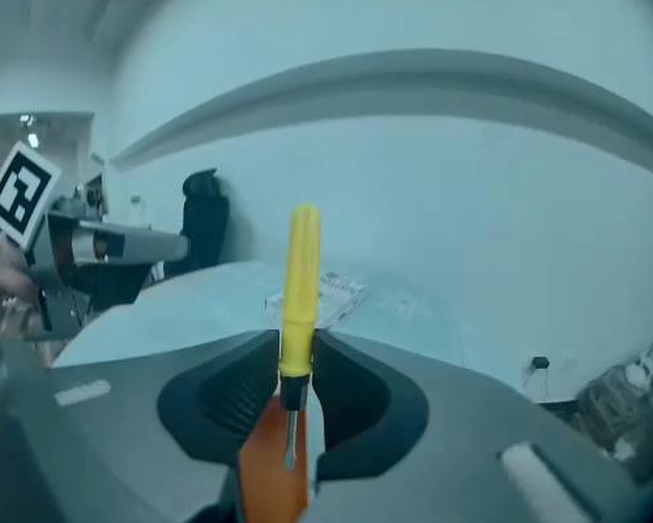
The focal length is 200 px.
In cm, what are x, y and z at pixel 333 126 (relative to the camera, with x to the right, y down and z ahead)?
(4.1, -53.3, 67.9)

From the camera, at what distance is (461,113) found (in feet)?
1.681

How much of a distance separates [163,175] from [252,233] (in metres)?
1.065

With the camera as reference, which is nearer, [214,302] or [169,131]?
[214,302]

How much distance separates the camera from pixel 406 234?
0.718m

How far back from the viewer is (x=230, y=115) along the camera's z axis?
0.808 meters

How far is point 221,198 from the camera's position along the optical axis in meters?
0.825

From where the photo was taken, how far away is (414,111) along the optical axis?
56.7 cm

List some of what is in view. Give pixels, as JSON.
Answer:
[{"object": "yellow-handled screwdriver", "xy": [301, 283]}]

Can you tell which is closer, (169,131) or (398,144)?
(398,144)

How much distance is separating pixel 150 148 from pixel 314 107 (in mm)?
1603

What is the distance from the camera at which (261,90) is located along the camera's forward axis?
2.112ft

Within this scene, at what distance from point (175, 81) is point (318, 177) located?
1100 mm

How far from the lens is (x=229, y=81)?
0.586 meters

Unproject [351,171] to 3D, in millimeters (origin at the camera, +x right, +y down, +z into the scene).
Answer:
(105, -343, 717)

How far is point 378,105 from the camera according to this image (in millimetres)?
599

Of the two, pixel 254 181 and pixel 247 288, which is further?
pixel 254 181

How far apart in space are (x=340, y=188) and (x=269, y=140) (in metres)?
0.418
